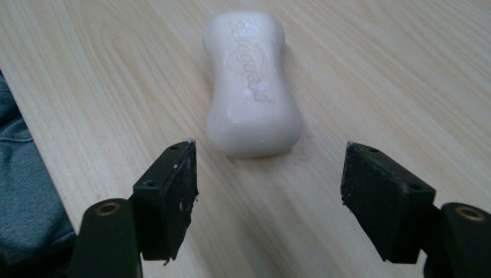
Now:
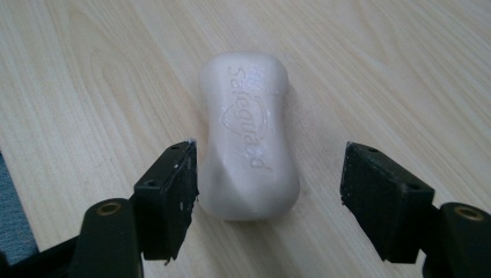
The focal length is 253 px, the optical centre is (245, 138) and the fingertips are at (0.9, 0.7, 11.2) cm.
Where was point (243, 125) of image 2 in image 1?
[245, 66]
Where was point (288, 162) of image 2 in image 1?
[289, 98]
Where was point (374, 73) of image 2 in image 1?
[365, 32]
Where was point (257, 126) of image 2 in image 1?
[258, 67]
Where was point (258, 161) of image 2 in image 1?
[261, 95]
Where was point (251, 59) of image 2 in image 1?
[249, 13]
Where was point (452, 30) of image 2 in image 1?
out of view
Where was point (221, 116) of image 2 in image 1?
[225, 60]
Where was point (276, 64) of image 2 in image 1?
[272, 17]
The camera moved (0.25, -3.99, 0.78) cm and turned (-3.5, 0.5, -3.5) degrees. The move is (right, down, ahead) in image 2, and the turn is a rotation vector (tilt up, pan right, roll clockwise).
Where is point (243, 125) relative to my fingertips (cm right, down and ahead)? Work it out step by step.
In image 1: (245, 66)
Lens distortion: small
With the camera's turn undone = (245, 66) rotated by (3.5, -0.5, 3.5) degrees = (248, 49)
Shift in y = 49 - 125 = -76 px
Pixels from centre = 49 - 138 = -89 px
Depth = (focal length × move down - pixels from centre × move ahead) / shift = (253 × (-3.99) - (-89) × 0.78) / (-76) = (-1009.47 - (-69.42)) / (-76) = -940.05 / (-76) = 12.4 cm
Right of the camera = (x - centre x) × depth / focal length = (243 - 245) × 12.4 / 253 = -0.1 cm
Down from the camera = (y - centre y) × depth / focal length = (125 - 138) × 12.4 / 253 = -0.6 cm
From the fingertips = (right, down, depth) - fingertips = (-0.1, -0.6, 12.4) - (0.9, 0.7, 11.2) = (-1.0, -1.3, 1.2) cm
If I closed now, would that point be between the fingertips? no
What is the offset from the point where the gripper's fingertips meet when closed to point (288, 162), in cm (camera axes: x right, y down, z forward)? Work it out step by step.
In image 1: (289, 98)
Lens distortion: small
With the camera's turn undone = (289, 98) rotated by (3.5, -0.5, 3.5) degrees = (290, 85)
Shift in y = 85 - 162 = -77 px
Pixels from centre = 85 - 138 = -53 px
Depth = (focal length × move down - pixels from centre × move ahead) / shift = (253 × (-3.99) - (-53) × 0.78) / (-77) = (-1009.47 - (-41.34)) / (-77) = -968.13 / (-77) = 12.6 cm
Right of the camera = (x - centre x) × depth / focal length = (288 - 245) × 12.6 / 253 = 2.1 cm
Down from the camera = (y - centre y) × depth / focal length = (162 - 138) × 12.6 / 253 = 1.2 cm
From the fingertips = (right, down, depth) - fingertips = (2.1, 1.2, 12.6) - (0.9, 0.7, 11.2) = (1.2, 0.5, 1.4) cm
If I closed now, would that point be between the fingertips? maybe
